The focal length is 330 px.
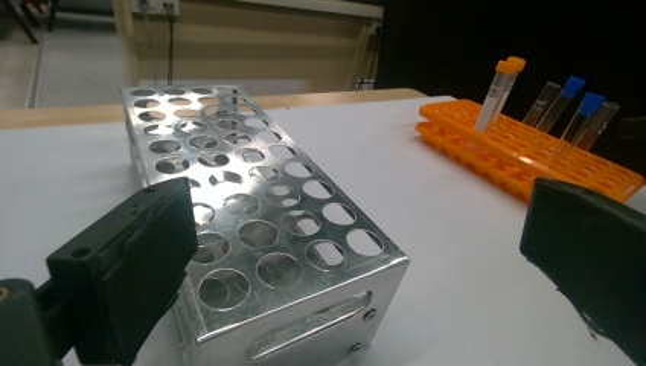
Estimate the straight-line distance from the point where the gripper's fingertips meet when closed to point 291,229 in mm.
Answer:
64

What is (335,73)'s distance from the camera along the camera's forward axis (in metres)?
1.926

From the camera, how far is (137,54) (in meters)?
1.363

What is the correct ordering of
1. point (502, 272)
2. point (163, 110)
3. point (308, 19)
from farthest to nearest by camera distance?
point (308, 19) > point (502, 272) > point (163, 110)

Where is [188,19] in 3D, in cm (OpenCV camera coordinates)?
(-56.7, -69.0, 138.5)

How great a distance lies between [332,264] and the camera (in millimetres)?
151

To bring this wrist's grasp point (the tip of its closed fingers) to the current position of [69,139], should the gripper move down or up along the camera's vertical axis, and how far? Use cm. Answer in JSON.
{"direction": "up", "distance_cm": 4.5}

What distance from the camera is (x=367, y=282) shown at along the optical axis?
154mm

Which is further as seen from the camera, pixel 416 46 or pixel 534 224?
pixel 416 46

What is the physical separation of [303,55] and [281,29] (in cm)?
19.2

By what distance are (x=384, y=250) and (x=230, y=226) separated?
0.077m

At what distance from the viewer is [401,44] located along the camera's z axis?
1486mm

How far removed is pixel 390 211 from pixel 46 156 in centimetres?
32.3

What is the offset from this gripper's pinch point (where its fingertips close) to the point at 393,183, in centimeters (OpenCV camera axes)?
(6.8, -0.1, 25.3)

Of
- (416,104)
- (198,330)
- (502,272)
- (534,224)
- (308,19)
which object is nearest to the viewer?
(534,224)

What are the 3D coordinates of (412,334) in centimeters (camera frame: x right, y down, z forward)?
(5.7, 9.7, 21.1)

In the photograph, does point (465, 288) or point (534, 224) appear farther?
point (465, 288)

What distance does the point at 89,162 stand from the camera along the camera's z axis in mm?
302

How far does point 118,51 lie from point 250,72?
1831 millimetres

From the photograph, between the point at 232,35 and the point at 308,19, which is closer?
the point at 232,35

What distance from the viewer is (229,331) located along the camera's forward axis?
118 millimetres

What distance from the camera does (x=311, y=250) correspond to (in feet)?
0.512

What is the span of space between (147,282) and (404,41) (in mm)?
1607

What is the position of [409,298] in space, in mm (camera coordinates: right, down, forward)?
(62, 82, 235)

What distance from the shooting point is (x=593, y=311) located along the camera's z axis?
73 millimetres

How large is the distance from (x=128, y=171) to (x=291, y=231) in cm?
21.5

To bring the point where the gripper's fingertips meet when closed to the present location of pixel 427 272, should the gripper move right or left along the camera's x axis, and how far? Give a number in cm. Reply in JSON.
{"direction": "right", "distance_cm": 7.3}
